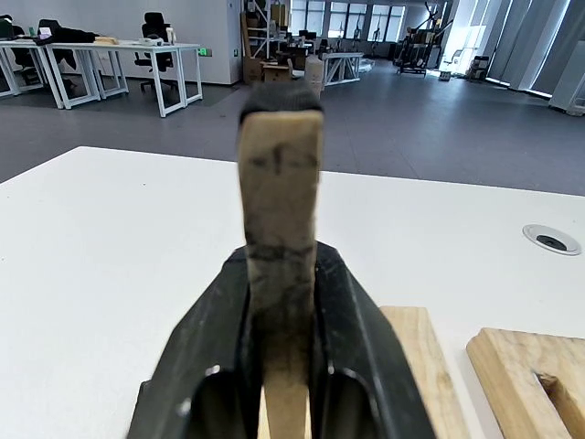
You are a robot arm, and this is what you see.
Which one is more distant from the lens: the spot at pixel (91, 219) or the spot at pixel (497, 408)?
spot at pixel (91, 219)
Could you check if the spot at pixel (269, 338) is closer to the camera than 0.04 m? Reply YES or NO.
NO.
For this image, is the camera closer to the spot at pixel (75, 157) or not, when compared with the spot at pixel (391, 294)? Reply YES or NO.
NO.
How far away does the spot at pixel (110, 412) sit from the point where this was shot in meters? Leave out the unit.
0.170
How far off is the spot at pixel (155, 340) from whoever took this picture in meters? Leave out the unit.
0.211
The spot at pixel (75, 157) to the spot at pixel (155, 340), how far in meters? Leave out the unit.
0.425
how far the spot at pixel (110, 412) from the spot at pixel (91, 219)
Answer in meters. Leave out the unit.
0.243
